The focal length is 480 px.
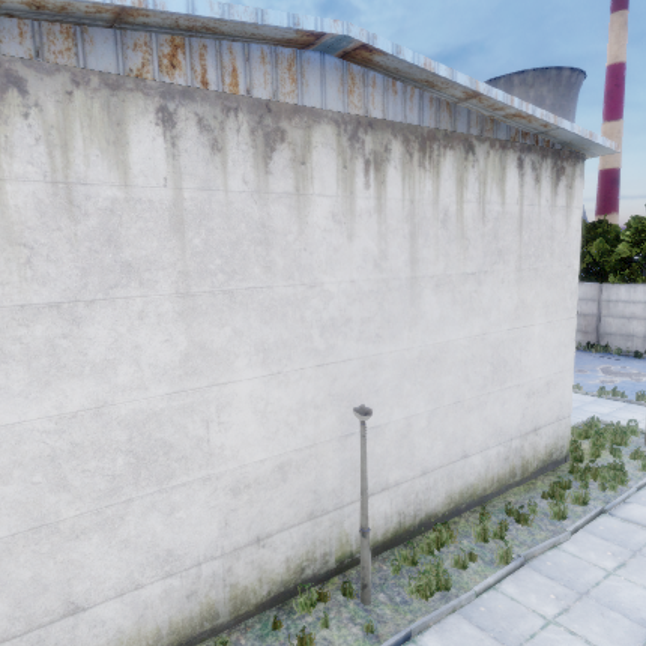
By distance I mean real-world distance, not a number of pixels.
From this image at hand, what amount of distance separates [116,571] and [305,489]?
10.4ft

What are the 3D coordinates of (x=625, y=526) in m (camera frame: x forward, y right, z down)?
(10.45, 6.18, 4.22)

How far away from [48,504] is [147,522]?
135cm

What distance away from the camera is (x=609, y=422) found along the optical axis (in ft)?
53.9

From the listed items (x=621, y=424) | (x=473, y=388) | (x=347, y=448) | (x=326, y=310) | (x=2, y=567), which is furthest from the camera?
(x=621, y=424)

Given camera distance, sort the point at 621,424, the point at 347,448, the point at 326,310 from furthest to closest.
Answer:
the point at 621,424 → the point at 347,448 → the point at 326,310

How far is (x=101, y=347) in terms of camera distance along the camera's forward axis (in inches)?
229

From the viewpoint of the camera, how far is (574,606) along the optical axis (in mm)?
8017

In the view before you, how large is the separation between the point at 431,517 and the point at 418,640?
318 cm

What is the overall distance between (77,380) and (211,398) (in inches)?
73.4

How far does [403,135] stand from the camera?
28.7 ft

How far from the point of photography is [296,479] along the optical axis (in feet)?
26.0

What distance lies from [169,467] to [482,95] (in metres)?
8.35

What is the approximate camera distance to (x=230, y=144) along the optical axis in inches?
264

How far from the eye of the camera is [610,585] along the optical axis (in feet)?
28.2

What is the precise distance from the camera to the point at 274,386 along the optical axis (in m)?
7.49

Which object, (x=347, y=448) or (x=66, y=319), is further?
(x=347, y=448)

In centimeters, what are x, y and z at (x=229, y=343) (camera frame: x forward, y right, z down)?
(693, -140, 30)

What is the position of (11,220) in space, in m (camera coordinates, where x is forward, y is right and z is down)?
(5.11, -3.50, -1.15)

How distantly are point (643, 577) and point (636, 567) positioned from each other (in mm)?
304

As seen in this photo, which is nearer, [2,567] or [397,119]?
[2,567]

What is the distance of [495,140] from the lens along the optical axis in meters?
10.4

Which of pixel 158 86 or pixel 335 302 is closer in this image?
pixel 158 86
